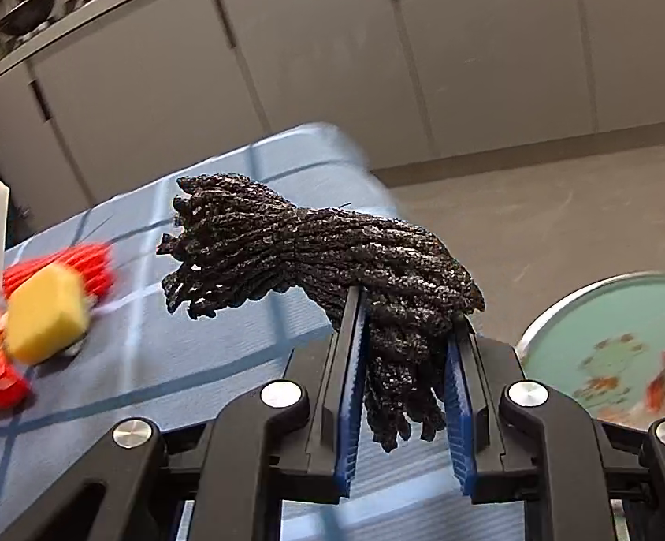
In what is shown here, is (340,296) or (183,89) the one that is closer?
(340,296)

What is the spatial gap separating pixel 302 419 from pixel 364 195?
298mm

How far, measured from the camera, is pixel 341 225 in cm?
12.5

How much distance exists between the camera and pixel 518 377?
8.6 centimetres

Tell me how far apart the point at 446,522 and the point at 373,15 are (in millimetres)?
1088

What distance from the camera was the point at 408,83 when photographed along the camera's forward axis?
3.614ft

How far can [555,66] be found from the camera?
97.7 cm

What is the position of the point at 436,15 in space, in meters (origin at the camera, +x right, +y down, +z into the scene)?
(0.226, -0.571, 0.972)

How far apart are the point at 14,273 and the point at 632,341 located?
1.703 ft

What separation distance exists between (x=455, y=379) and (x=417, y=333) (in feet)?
0.05

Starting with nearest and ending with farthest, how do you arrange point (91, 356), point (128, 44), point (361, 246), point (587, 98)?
1. point (361, 246)
2. point (91, 356)
3. point (587, 98)
4. point (128, 44)

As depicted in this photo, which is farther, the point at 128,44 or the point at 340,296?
the point at 128,44

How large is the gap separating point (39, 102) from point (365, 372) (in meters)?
1.76

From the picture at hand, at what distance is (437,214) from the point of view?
1.18 m

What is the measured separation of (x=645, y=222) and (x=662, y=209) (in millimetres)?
60

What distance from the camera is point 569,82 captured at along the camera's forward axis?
0.99 m

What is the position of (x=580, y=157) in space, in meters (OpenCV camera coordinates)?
(0.643, -0.280, 1.125)

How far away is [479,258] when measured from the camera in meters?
1.01

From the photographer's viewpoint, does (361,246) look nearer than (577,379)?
Yes

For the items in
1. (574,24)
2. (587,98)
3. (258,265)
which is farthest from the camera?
(587,98)

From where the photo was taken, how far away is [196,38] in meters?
1.15

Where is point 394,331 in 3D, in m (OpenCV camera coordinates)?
(0.013, 0.013, 0.103)

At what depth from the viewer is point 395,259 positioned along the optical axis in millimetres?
109
